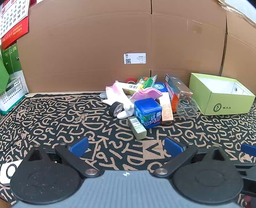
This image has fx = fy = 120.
Query: Depth-wise, the blue tub at pixel column 147, row 112 or the cardboard wall at pixel column 96, row 48: which comes first?
Result: the blue tub
Query: Depth to the point at column 118, row 36, please.
Result: 14.1 in
Query: Along the viewing direction, how far away is the cloth at pixel column 64, row 112?
Result: 14.0 in
Query: how much farther is the point at column 77, row 46 compared to the point at column 69, row 164
Result: 12.7 in
Query: Range to the point at column 217, row 82?
Result: 15.5 in
